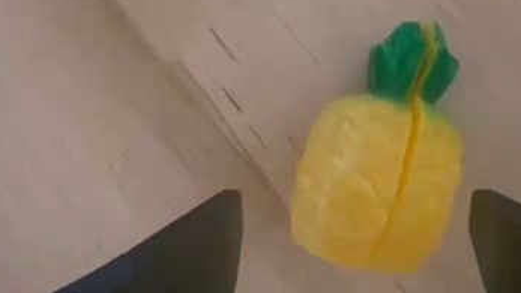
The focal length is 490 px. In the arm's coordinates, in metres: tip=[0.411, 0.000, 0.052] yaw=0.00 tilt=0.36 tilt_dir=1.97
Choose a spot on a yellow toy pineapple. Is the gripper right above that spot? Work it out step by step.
Yellow toy pineapple: pixel (379, 169)
Going straight down, the gripper lands at: (368, 188)
Error right in the picture: about 0.002 m
Error up in the picture: about 0.005 m
Picture right, in the arm's axes = (cos(yaw), sin(yaw)) = (cos(0.00), sin(0.00)) = (1.000, 0.000)
Picture up, in the arm's axes = (-sin(yaw), cos(yaw)) = (0.000, 1.000)
Move = error right * picture right + error up * picture up = 0.002 * (1.000, 0.000) + 0.005 * (0.000, 1.000) = (0.002, 0.005) m
New position = tip + move = (0.411, 0.000) + (0.002, 0.005) = (0.413, 0.005) m
Length of the move = sqrt(0.002^2 + 0.005^2) = 0.005 m
Lined up (within 0.02 m)? 0.005 < 0.02, so yes
